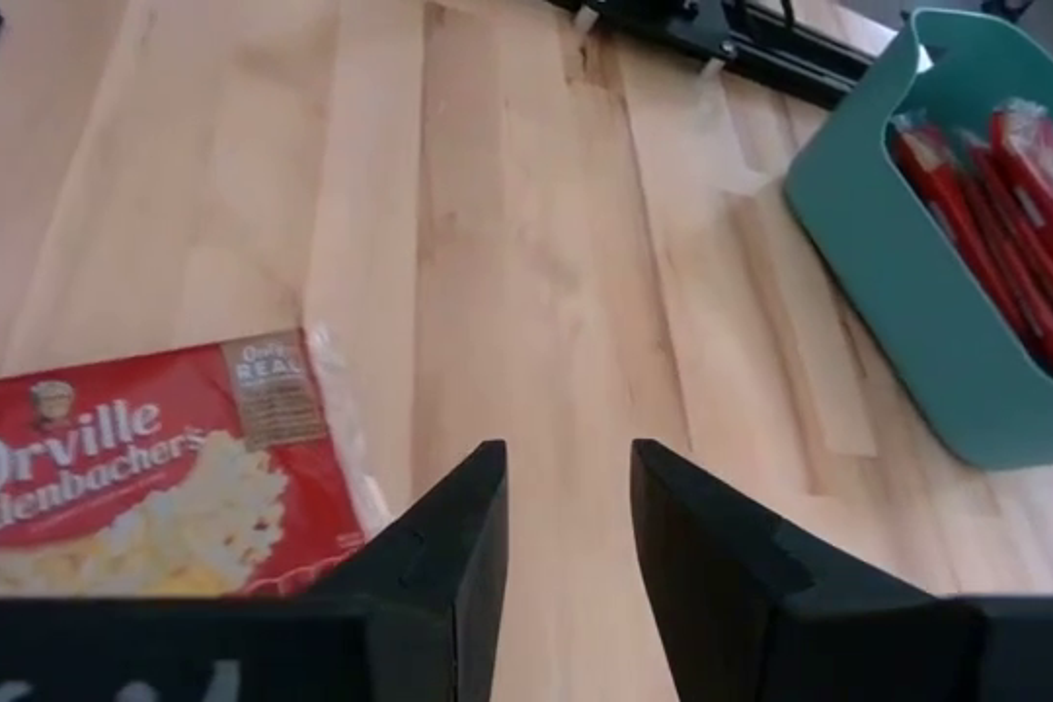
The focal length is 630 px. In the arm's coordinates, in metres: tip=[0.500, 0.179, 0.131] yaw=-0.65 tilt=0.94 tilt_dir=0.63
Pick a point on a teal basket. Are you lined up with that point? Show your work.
Teal basket: at (1013, 420)
Going straight down, the gripper lands at: (398, 594)
Error right in the picture: about 0.319 m
Error up in the picture: about 0.102 m
Picture right, in the arm's axes = (cos(yaw), sin(yaw)) = (cos(-0.65), sin(-0.65)) = (0.796, -0.605)
Picture up, in the arm's axes = (-sin(yaw), cos(yaw)) = (0.605, 0.796)
Move = error right * picture right + error up * picture up = 0.319 * (0.796, -0.605) + 0.102 * (0.605, 0.796) = (0.316, -0.112) m
Goal = tip + move = (0.500, 0.179) + (0.316, -0.112) = (0.816, 0.067) m
Distance to move = sqrt(0.316^2 + (-0.112)^2) = 0.335 m
Lined up (within 0.02 m)? 0.335 >= 0.02, so no
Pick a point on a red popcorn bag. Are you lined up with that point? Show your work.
Red popcorn bag: at (1030, 156)
Going straight down, the gripper lands at: (398, 594)
Error right in the picture: about 0.334 m
Error up in the picture: about 0.250 m
Picture right, in the arm's axes = (cos(yaw), sin(yaw)) = (cos(-0.65), sin(-0.65)) = (0.796, -0.605)
Picture up, in the arm's axes = (-sin(yaw), cos(yaw)) = (0.605, 0.796)
Move = error right * picture right + error up * picture up = 0.334 * (0.796, -0.605) + 0.250 * (0.605, 0.796) = (0.417, -0.003) m
Goal = tip + move = (0.500, 0.179) + (0.417, -0.003) = (0.917, 0.176) m
Distance to move = sqrt(0.417^2 + (-0.003)^2) = 0.417 m
Lined up (within 0.02 m)? 0.417 >= 0.02, so no
